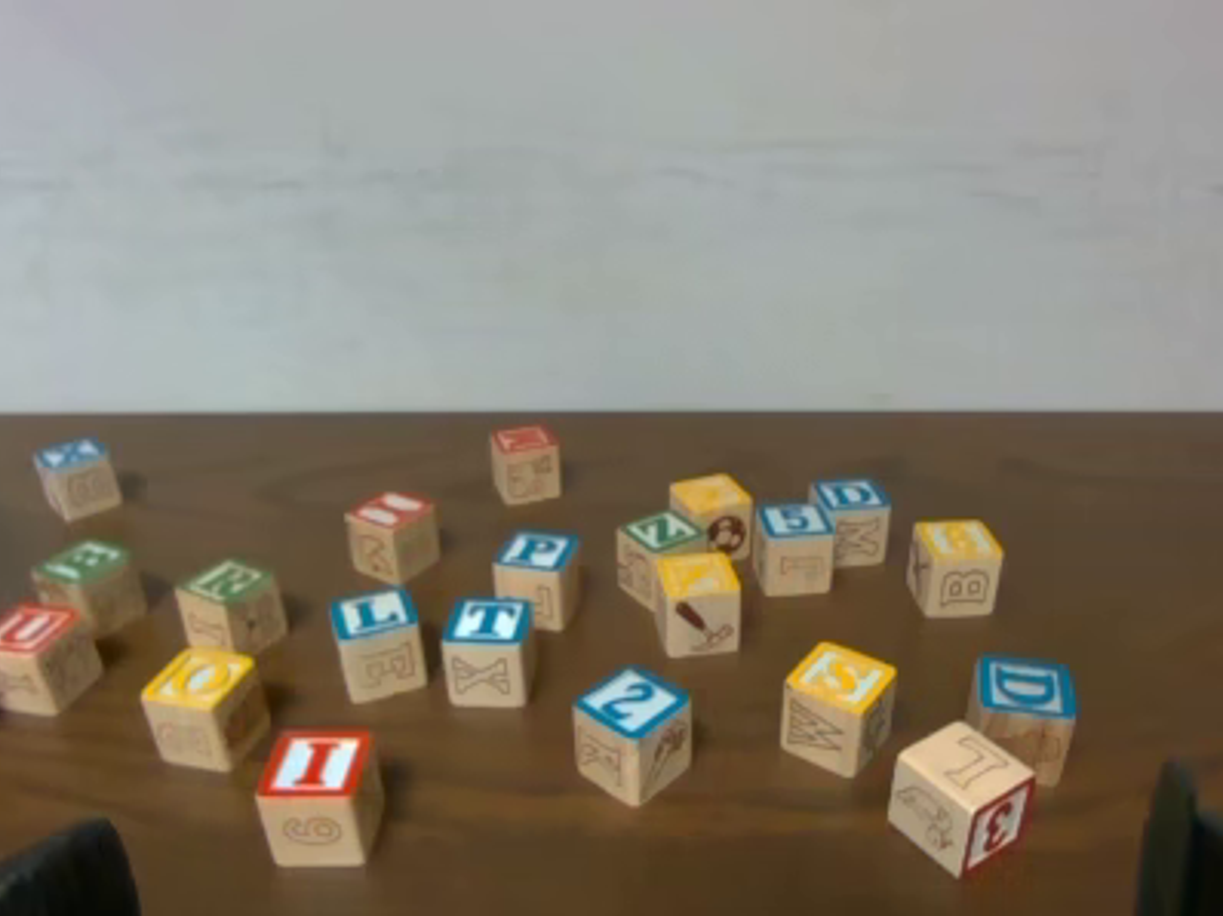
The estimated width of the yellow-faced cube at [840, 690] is 38 mm.
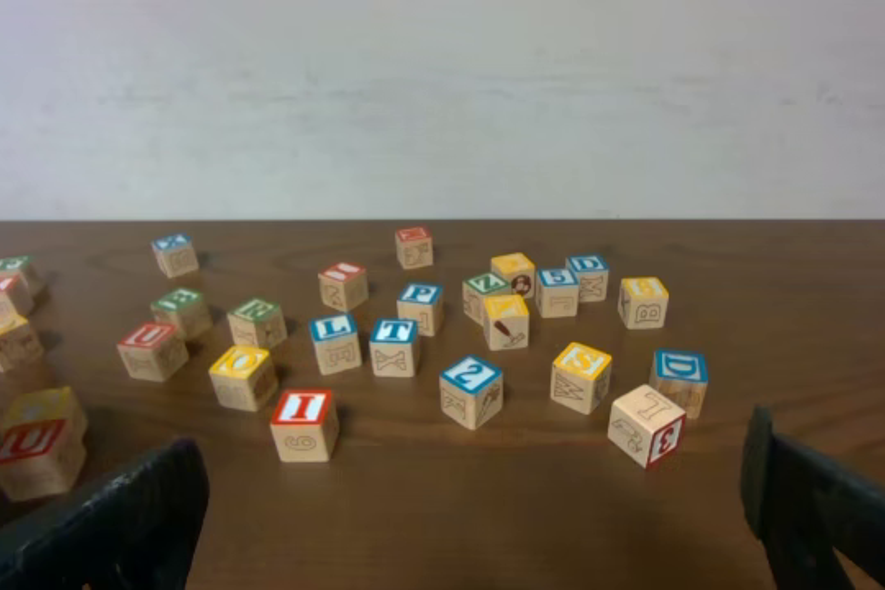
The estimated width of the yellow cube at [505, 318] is 33 mm.
